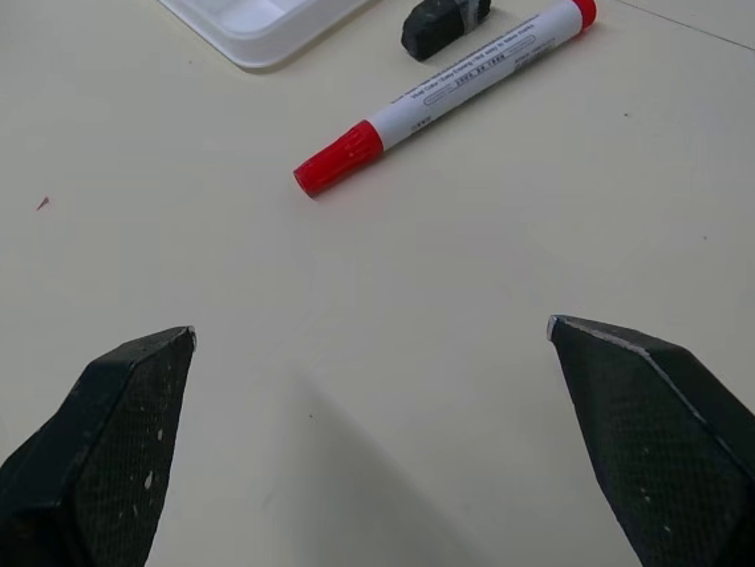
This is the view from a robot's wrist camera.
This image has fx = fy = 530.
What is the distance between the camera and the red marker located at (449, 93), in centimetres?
19.4 cm
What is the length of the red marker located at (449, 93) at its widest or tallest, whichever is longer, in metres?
0.138 m
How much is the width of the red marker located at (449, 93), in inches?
0.6 in
